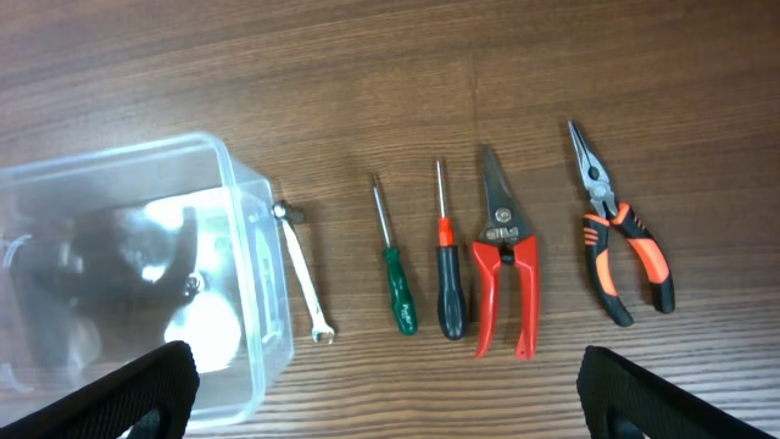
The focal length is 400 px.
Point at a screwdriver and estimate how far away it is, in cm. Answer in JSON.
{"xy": [405, 312], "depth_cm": 31.9}
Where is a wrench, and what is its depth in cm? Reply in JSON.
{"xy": [288, 215], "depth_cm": 32.1}
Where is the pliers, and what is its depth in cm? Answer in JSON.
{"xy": [505, 244], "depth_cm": 31.7}
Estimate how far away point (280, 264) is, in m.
0.346
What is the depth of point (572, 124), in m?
0.317
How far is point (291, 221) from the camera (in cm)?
34.2
